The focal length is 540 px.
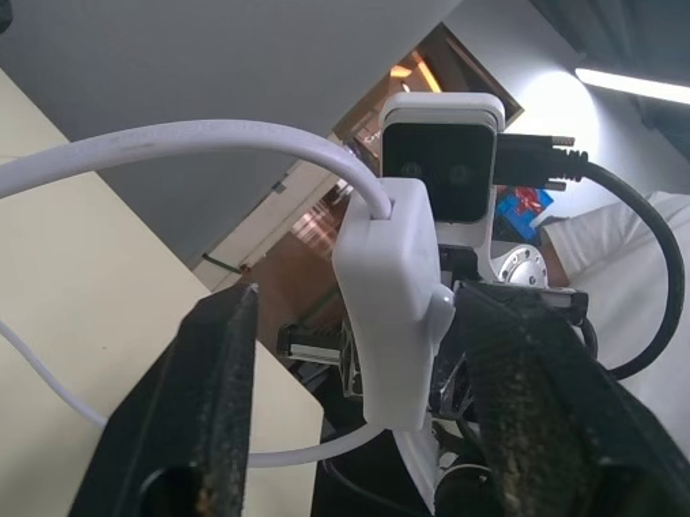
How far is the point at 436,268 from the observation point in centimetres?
11.4

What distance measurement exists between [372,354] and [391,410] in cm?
1.9

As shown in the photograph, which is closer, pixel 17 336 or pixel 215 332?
pixel 215 332

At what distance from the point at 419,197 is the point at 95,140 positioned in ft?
0.184

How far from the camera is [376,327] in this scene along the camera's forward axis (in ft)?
0.337

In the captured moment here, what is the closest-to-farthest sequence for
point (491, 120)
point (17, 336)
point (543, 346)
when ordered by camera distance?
point (543, 346), point (491, 120), point (17, 336)

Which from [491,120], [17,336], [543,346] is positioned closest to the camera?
[543,346]

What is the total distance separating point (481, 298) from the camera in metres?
0.098

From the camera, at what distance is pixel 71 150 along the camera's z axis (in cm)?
8.2

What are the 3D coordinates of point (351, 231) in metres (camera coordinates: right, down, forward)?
(0.001, -0.005, 0.095)

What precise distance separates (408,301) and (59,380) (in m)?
0.302

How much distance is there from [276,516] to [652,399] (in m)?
0.655

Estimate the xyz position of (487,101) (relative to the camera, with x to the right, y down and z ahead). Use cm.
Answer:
(5.3, -5.8, 20.0)

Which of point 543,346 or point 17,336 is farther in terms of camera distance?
point 17,336

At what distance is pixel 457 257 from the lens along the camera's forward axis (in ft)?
0.723

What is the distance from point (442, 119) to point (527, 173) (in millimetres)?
44

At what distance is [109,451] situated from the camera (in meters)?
0.063

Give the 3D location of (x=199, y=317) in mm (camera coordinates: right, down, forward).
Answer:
(-23, 9, 83)

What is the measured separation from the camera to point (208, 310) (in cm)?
8.6

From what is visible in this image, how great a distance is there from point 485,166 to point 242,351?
15.0cm

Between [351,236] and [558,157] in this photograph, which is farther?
[558,157]

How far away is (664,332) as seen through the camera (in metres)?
0.255

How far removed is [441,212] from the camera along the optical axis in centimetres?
22.0
